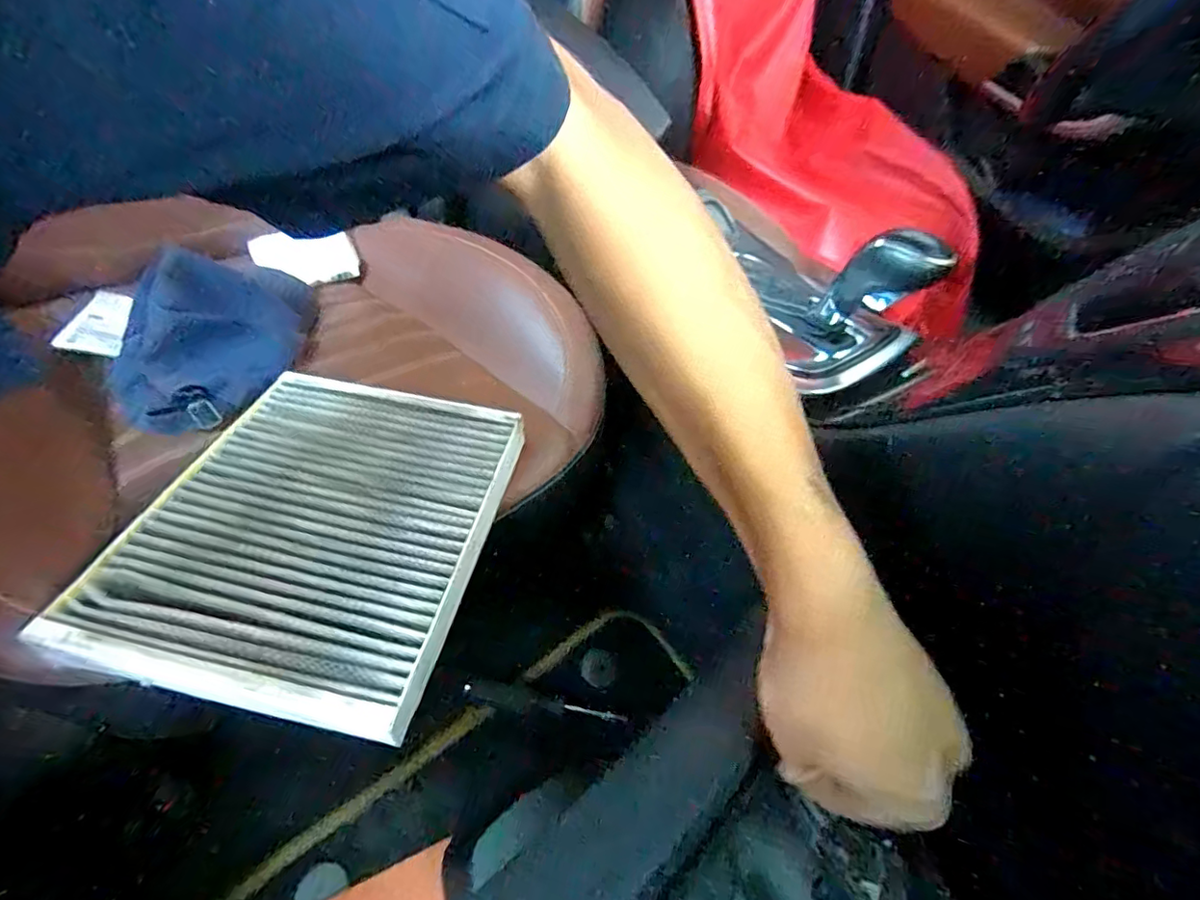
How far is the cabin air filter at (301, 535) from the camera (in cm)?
36.4
